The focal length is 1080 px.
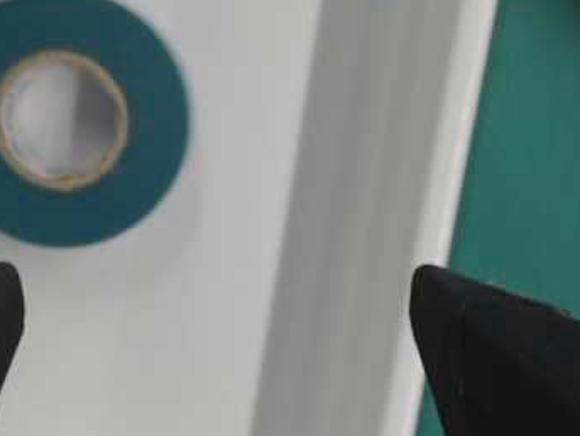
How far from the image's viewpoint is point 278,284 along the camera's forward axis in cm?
31.5

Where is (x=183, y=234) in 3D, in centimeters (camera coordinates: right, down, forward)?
(-3.1, 0.5, 31.1)

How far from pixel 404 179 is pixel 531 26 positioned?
0.188ft

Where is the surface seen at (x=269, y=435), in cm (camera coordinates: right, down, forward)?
(-0.6, 6.5, 32.2)

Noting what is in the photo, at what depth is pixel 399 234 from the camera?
286mm

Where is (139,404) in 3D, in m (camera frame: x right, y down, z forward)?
(-0.045, 0.056, 0.318)

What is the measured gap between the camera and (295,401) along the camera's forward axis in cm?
32.0

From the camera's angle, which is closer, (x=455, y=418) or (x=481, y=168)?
(x=455, y=418)

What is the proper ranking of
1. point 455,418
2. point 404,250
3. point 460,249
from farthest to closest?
point 460,249 → point 404,250 → point 455,418

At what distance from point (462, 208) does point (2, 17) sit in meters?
0.137

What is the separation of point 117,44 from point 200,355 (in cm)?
9.4

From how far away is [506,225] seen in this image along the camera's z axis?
12.16 inches

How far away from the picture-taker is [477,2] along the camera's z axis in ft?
0.880

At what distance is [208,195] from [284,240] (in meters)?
0.026

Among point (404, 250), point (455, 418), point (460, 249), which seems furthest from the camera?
point (460, 249)

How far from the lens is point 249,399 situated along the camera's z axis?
319 mm

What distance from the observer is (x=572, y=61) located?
0.303m

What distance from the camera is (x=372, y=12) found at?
30.2cm

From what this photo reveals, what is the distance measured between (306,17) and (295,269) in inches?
2.82

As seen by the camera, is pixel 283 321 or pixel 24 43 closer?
pixel 24 43

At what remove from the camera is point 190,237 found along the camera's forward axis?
1.020 feet

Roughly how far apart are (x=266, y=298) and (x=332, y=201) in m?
0.034
